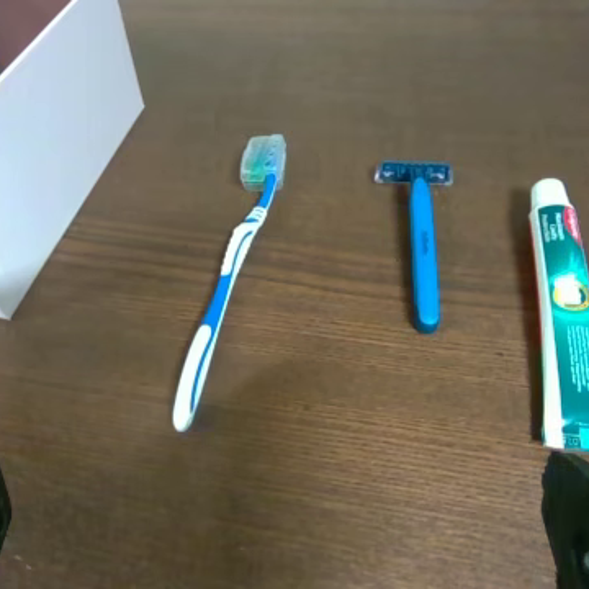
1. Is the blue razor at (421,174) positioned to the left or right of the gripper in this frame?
right
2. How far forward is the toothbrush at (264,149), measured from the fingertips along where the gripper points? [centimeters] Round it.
26
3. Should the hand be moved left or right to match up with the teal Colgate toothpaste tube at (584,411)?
right
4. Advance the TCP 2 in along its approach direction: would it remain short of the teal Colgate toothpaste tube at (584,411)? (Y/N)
Y
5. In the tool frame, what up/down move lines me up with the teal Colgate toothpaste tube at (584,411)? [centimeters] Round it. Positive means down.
6
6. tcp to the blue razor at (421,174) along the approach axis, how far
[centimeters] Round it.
24
